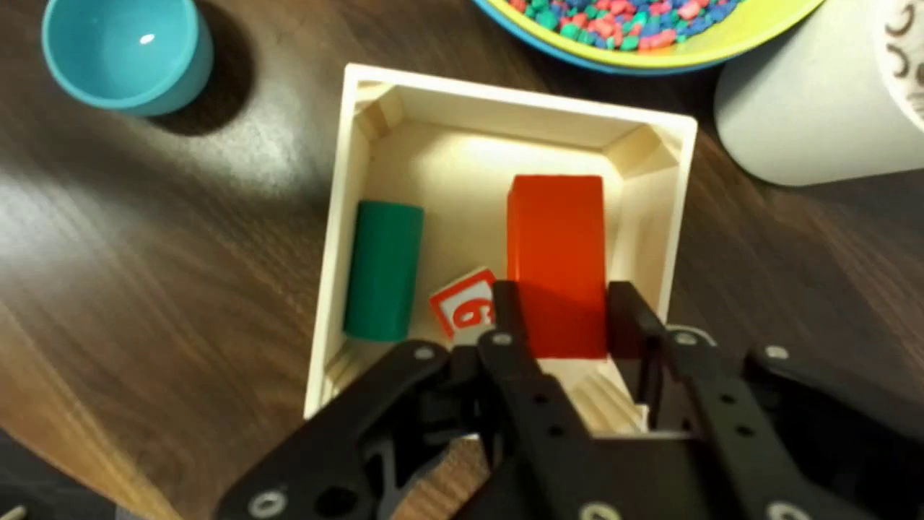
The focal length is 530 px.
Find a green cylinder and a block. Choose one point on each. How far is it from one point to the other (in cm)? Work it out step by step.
Green cylinder: at (390, 222), depth ≈ 22.2 cm
Block: at (556, 239), depth ≈ 16.9 cm
Difference in the image plane ≈ 6.2 cm
Depth difference = 22.2 - 16.9 = 5.3 cm
Straight-line distance = √(difference in the image plane² + depth difference²) = √(6.2² + 5.3²) = 8.2 cm
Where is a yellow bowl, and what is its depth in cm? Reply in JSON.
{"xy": [739, 31], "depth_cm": 20.1}
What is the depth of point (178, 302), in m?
0.251
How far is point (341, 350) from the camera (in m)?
0.226
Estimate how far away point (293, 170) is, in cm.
25.1
